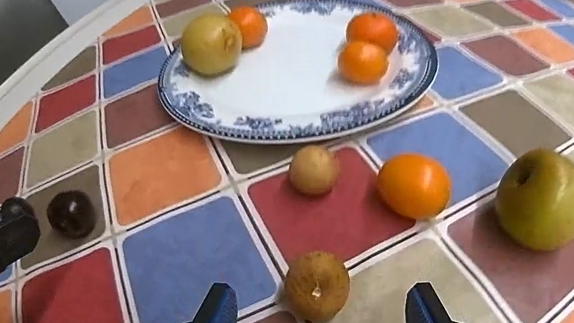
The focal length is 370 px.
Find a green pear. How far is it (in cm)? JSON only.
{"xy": [542, 206], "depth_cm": 14.5}
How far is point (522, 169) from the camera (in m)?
0.162
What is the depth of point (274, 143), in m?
0.227
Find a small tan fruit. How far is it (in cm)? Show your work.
Pixel: (316, 280)
Endpoints: (316, 251), (316, 321)
Size in the image = 321 - 251 = 70 px
Actual size ~ 2.8 cm
Distance from the camera = focal length * actual size / size in the image = 370 * 2.8 / 70 = 14.8 cm
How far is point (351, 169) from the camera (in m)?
0.211
